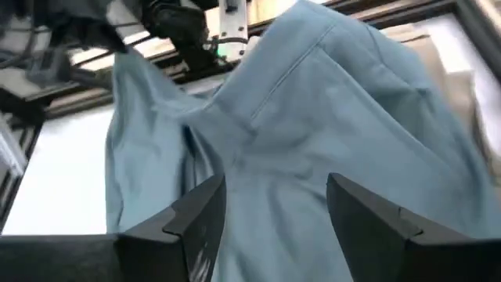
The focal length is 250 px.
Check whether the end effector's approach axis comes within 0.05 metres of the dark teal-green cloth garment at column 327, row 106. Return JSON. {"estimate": false}
